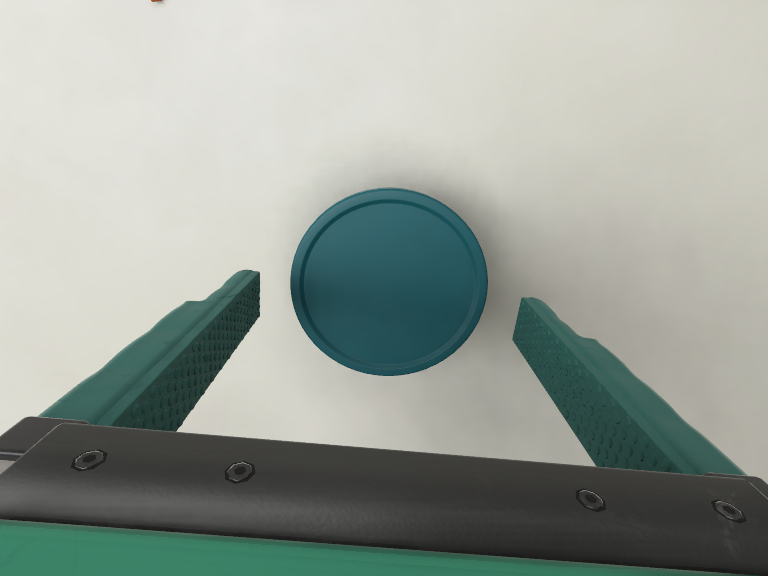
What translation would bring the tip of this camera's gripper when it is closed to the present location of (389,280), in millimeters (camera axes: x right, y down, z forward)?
(0, -13, 10)

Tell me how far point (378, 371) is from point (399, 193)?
3.90 inches

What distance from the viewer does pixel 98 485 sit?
0.06 metres

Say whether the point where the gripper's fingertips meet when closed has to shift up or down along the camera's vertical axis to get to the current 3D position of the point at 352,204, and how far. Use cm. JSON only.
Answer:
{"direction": "up", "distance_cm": 5.0}

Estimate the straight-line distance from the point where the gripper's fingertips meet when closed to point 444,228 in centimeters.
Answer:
4.8

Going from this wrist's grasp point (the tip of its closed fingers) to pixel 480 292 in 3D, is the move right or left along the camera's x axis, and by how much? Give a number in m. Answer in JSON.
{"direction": "right", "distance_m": 0.048}

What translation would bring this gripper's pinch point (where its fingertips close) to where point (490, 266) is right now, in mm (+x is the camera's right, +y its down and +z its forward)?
(70, -24, 74)

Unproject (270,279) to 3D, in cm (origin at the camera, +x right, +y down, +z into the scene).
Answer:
(-7.8, -0.6, 28.5)

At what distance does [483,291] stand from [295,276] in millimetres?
99

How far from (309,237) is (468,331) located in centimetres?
9.9

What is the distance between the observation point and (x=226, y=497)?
0.06m

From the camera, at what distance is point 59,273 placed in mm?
283

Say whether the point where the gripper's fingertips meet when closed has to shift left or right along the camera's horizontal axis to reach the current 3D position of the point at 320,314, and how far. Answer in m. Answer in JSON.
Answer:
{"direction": "left", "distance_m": 0.037}

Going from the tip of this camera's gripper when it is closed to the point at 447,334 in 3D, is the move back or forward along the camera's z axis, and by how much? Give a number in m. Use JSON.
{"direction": "forward", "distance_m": 0.021}

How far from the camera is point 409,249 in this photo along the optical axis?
0.698 feet

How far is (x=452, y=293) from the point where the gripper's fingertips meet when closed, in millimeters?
36

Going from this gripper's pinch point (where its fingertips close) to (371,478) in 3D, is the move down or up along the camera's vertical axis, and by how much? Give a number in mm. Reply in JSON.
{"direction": "down", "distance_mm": 23}

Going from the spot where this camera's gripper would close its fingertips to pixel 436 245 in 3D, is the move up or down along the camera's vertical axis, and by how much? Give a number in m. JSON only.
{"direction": "up", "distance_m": 0.031}

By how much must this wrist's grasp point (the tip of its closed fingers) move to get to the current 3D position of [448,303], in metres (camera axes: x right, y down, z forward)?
(0.032, -0.001, 0.015)

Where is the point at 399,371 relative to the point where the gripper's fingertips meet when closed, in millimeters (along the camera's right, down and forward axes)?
(6, 38, 26)
